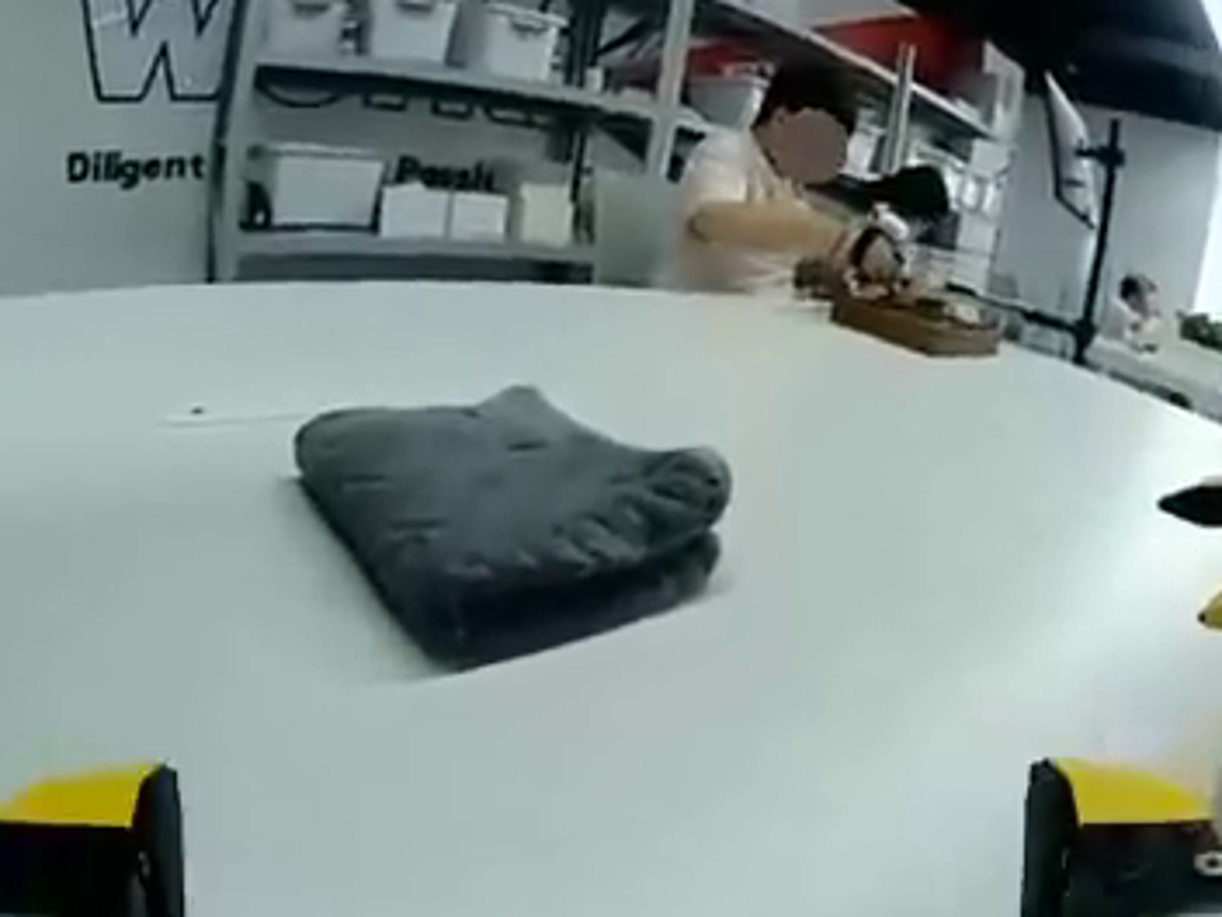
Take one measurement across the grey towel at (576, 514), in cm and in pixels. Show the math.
Physical size ≈ 18.3 cm
Endpoints: (349, 545), (728, 494)
Size in the image = √((728 − 349)² + (545 − 494)²) = 382 px
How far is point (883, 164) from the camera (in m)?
3.455
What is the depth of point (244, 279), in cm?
237.9
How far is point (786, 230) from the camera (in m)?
1.470
